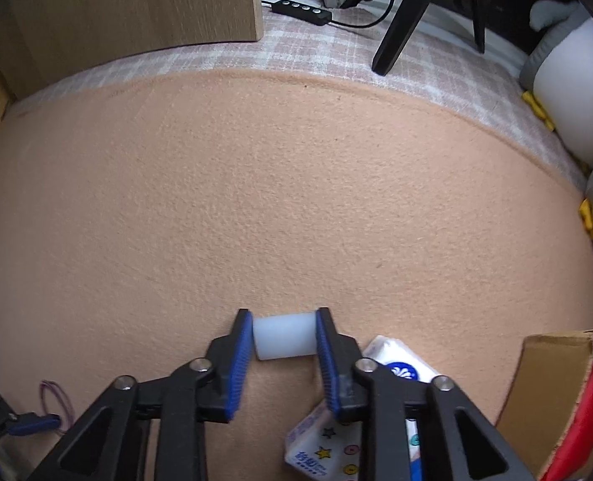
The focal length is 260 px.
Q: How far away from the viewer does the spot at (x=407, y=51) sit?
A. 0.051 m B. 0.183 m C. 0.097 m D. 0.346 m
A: B.
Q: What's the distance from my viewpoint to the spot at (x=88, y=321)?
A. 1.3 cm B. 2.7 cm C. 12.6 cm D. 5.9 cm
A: C.
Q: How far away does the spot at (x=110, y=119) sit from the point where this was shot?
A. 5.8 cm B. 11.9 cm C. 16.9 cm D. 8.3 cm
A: C.
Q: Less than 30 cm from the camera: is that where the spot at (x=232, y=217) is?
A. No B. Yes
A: B.
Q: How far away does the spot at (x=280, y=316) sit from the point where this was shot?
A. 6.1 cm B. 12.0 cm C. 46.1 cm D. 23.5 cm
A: B.
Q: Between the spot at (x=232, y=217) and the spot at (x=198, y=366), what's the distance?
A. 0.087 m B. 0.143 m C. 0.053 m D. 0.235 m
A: A.
